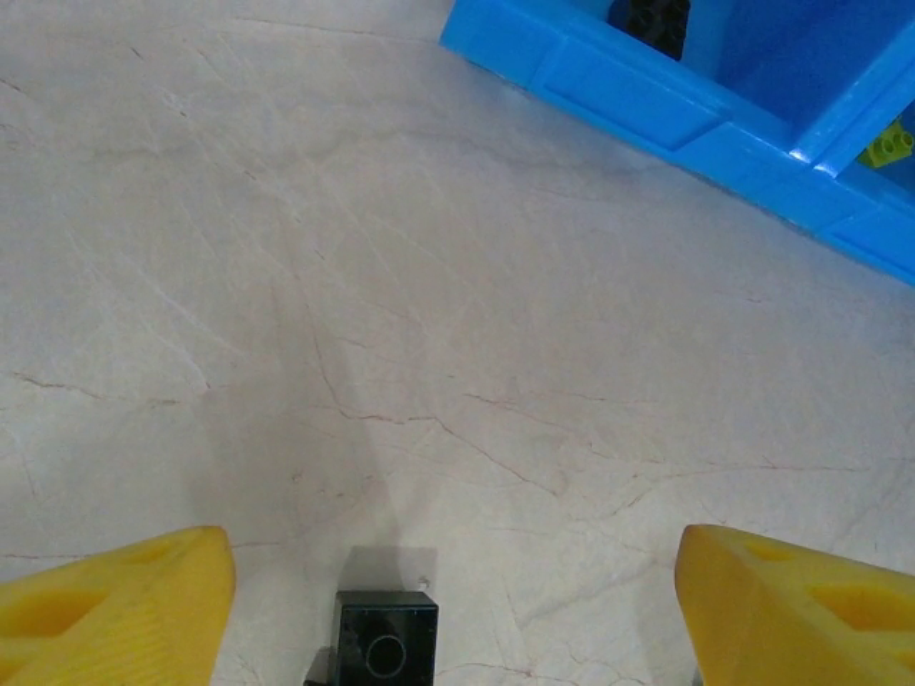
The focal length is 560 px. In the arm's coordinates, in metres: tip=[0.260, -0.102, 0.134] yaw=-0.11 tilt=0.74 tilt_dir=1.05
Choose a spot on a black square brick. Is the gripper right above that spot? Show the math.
Black square brick: pixel (386, 640)
Spot straight below the gripper: (341, 508)
Error right in the picture ~ 0.012 m
Error up in the picture ~ -0.041 m
Picture right, in the arm's axes = (cos(yaw), sin(yaw)) = (cos(-0.11), sin(-0.11)) = (0.994, -0.110)
Picture up, in the arm's axes = (-sin(yaw), cos(yaw)) = (0.110, 0.994)
Move = error right * picture right + error up * picture up = 0.012 * (0.994, -0.110) + (-0.041) * (0.110, 0.994) = (0.007, -0.042) m
Target = tip + move = (0.260, -0.102) + (0.007, -0.042) = (0.267, -0.144) m
Distance to move = sqrt(0.007**2 + (-0.042)**2) = 0.043 m
Lined up (within 0.02 m)? 0.043 >= 0.02, so no
